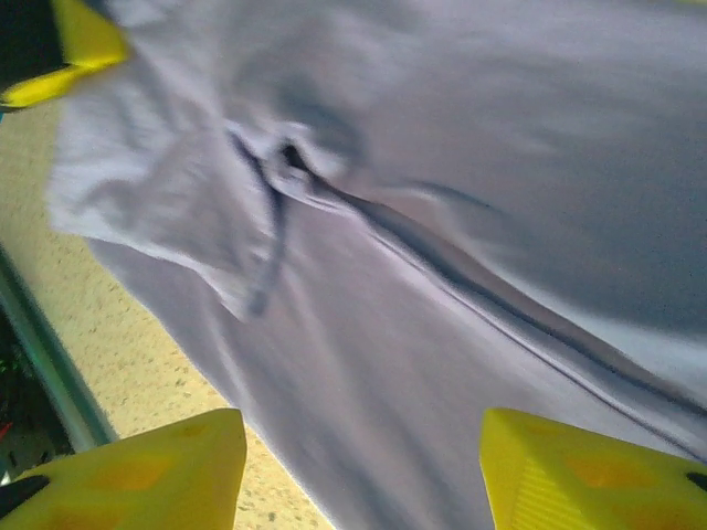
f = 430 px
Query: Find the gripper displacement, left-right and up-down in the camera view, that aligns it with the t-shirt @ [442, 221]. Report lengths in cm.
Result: Before approaching the t-shirt @ [442, 221], the arm must first move 3.6 cm to the right and 0.8 cm up.
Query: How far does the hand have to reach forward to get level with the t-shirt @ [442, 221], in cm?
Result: In the gripper's forward direction, the gap from the tips to the t-shirt @ [442, 221] measures 11.0 cm.
